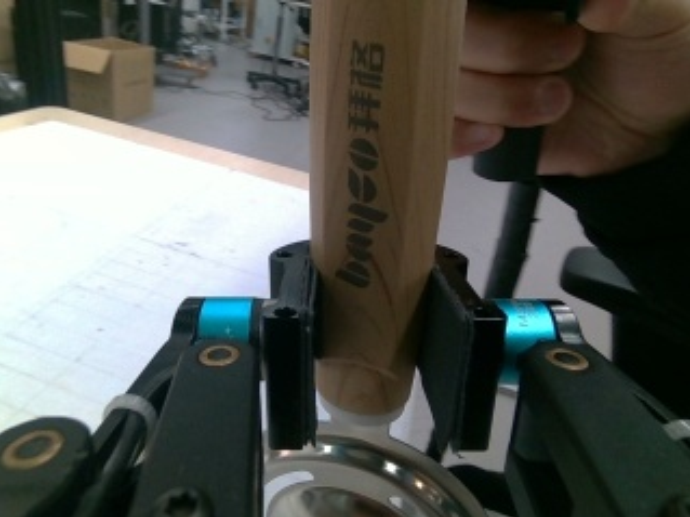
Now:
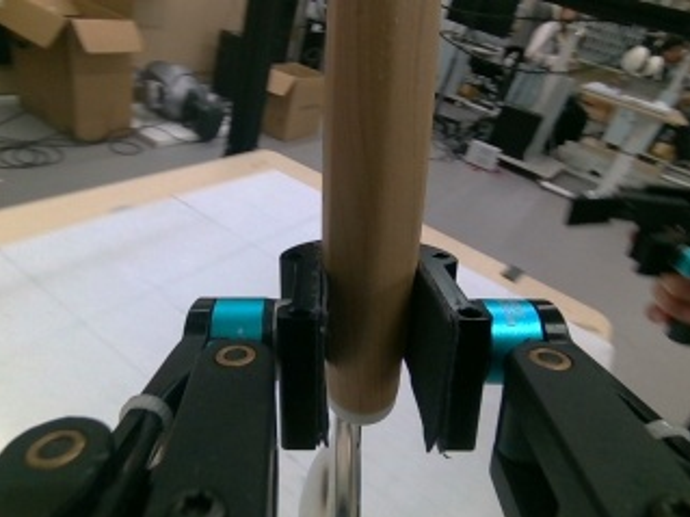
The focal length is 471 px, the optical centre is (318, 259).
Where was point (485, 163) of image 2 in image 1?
hidden
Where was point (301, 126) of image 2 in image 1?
[132, 104]
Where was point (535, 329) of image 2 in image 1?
on the gripper
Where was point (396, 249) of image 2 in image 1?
moved
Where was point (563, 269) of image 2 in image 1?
hidden
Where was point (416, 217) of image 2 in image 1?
moved
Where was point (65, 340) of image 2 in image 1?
out of view
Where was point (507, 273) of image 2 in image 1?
hidden
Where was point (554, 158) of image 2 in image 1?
hidden
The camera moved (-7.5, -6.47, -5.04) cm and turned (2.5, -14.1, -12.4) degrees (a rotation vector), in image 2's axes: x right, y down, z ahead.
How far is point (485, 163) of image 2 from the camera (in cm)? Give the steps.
Match in image 1: hidden, so can't triangulate
Depth ≈ 317.4 cm
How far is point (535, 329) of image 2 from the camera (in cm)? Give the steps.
Match in image 1: it moves with the camera, so can't triangulate
Depth ≈ 8.1 cm
